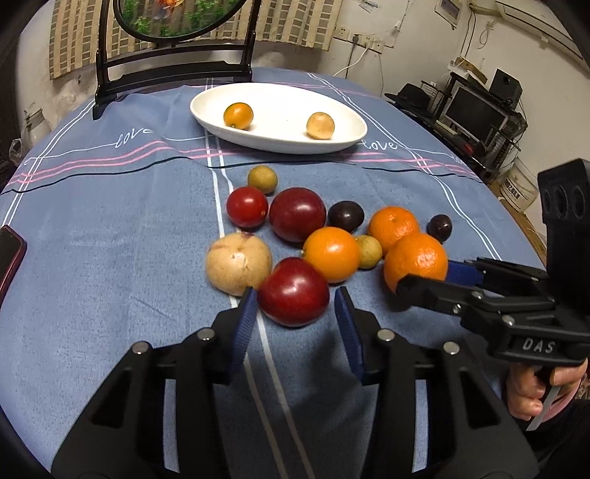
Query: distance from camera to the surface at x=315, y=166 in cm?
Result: around 24.2 cm
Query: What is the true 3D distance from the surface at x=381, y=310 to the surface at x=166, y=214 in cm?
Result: around 18.3 cm
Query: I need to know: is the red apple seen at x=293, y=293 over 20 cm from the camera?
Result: no
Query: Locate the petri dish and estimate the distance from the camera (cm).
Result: This photo doesn't show any petri dish.
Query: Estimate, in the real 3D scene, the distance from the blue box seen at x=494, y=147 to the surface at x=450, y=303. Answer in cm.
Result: I can't spot any blue box.
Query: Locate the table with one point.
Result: x=110, y=258
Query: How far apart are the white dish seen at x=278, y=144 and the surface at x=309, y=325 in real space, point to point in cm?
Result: around 16.9 cm
